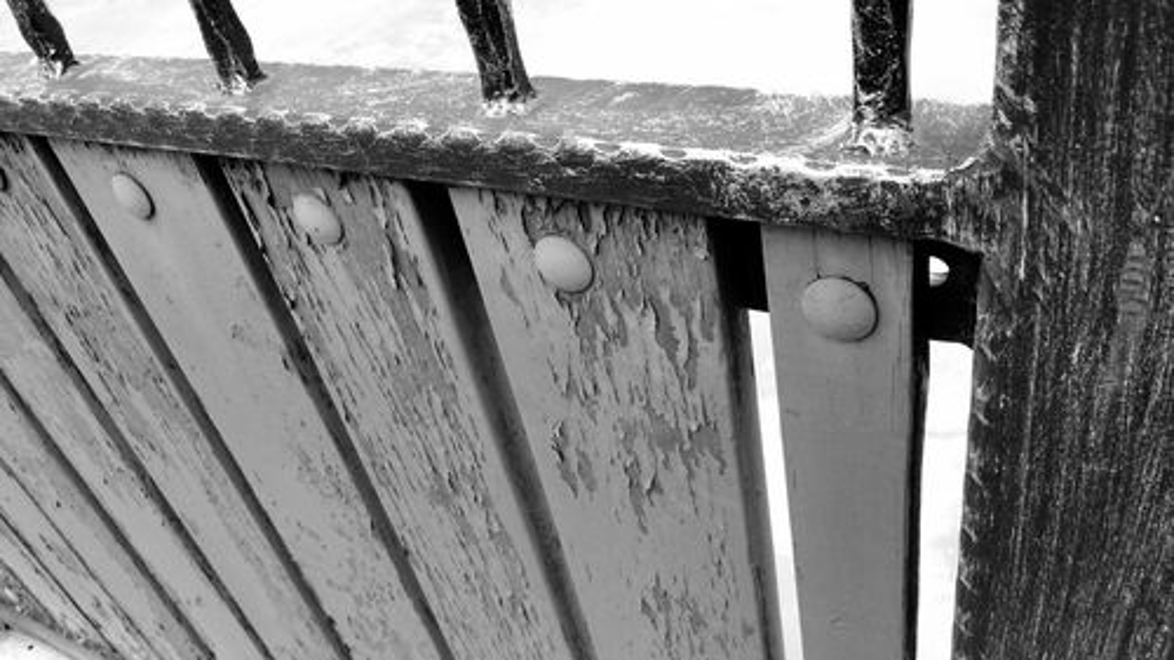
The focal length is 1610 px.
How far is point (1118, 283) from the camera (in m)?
0.48
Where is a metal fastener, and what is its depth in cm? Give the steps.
Location: (839, 308)
Edge pixels: (804, 292), (874, 325)
Size in pixels = √((874 - 804)² + (325 - 292)²) = 77 px
Real size ≈ 2.5 cm
Depth = focal length · real size / size in pixels = 1610 · 2.5 / 77 = 52.3 cm
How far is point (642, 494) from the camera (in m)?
0.61
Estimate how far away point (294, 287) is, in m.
0.62
